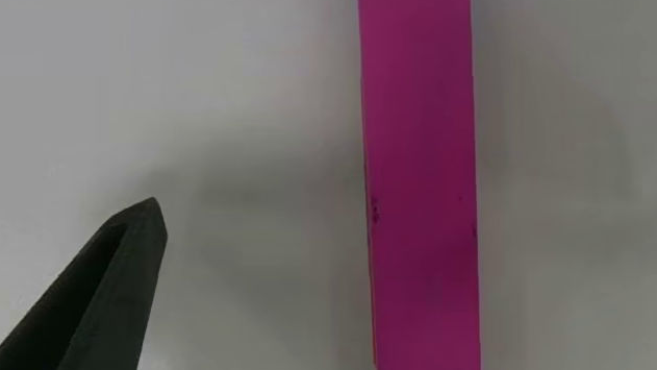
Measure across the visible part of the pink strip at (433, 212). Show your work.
Actual size: about 1.8 cm
Edge pixels: (368, 214), (476, 211)
Apparent size = sqrt((476 - 368)^2 + (214 - 211)^2) = 108 px
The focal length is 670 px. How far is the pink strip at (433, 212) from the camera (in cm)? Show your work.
Depth = focal length * actual size / apparent size = 670 * 1.8 / 108 = 11.2 cm
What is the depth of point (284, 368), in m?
0.141
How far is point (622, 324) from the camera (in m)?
0.140
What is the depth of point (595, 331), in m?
0.140
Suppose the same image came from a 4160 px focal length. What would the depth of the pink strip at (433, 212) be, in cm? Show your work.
Depth = focal length * actual size / apparent size = 4160 * 1.8 / 108 = 69.3 cm
